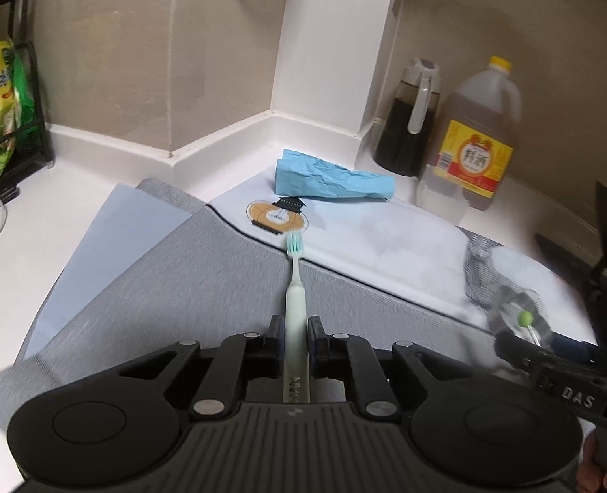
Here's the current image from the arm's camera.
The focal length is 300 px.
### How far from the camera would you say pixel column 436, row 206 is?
About 0.352 meters from the camera.

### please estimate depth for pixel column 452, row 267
Roughly 0.279 meters from the viewpoint.

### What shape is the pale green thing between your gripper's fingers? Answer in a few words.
Long and thin, with prongs

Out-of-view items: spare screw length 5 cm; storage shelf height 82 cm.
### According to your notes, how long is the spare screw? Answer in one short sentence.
The spare screw is 5 cm long.

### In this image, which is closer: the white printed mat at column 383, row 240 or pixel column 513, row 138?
The white printed mat at column 383, row 240 is nearer.

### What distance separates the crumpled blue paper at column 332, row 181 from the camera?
About 0.321 meters.

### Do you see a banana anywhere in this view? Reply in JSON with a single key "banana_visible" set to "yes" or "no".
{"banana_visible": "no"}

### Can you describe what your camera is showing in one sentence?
My black gripper is at a grey and white cloth on a counter, with a slim utensil between its fingers, a crumpled blue item ahead and two bottles near the wall.

